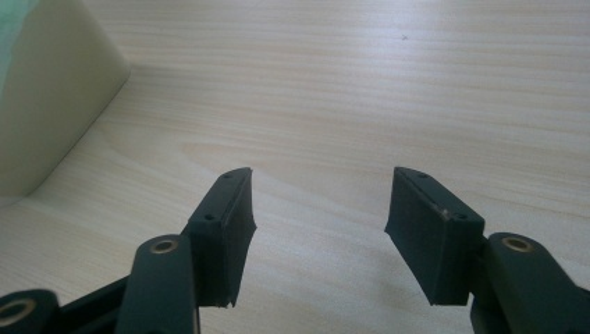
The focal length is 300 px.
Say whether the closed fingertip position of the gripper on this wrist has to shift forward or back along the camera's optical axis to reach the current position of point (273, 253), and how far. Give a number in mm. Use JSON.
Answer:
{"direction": "forward", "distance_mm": 35}

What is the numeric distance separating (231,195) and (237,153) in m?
0.102

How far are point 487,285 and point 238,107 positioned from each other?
0.171 m

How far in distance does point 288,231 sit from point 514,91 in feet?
0.482

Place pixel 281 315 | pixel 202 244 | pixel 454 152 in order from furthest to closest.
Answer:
pixel 454 152
pixel 281 315
pixel 202 244

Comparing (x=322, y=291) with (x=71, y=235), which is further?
(x=71, y=235)

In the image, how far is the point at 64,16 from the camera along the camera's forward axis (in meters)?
0.188

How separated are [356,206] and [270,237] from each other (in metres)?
0.046

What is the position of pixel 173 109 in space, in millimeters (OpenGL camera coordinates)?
(-86, 41, -213)

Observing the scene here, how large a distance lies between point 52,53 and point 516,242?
9.76 inches

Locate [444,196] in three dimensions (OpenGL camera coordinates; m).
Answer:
(0.040, -0.008, -0.080)

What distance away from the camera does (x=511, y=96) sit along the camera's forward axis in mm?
166

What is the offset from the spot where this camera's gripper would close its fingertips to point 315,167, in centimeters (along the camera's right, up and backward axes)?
(0.3, 0.6, -5.5)

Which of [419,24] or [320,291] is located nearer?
[320,291]

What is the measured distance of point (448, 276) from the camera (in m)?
0.074

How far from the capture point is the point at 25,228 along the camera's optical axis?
184mm

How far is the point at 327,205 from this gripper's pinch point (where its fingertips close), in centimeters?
4.5

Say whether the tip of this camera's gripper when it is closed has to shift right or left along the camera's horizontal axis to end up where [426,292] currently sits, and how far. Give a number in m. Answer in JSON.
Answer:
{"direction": "right", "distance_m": 0.026}

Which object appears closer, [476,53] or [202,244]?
[202,244]

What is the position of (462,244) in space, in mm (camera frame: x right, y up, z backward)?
(40, -18, -71)

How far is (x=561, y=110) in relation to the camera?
0.156 metres

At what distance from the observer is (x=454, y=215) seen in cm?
7.1

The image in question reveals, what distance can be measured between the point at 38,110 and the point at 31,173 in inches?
1.58

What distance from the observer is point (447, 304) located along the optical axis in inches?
2.99

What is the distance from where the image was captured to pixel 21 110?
177 millimetres

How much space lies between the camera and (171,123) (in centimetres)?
20.6

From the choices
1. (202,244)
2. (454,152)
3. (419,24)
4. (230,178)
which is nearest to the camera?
(202,244)
